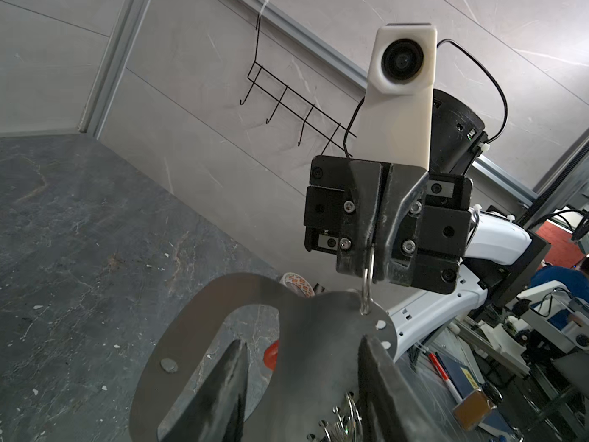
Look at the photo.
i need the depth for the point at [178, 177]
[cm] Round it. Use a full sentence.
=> The distance from the camera to the point at [178, 177] is 79 cm.
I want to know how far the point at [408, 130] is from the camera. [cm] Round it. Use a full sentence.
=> The camera sees the point at [408, 130] at a depth of 16 cm.
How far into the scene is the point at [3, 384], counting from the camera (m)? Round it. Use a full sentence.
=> Looking through the camera, the point at [3, 384] is about 0.31 m away.
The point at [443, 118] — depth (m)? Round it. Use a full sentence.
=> The range from the camera to the point at [443, 118] is 0.22 m.
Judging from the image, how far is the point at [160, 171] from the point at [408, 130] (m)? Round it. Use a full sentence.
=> The point at [408, 130] lies at a distance from the point at [160, 171] of about 0.78 m.
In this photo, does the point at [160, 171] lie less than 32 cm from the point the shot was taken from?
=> no
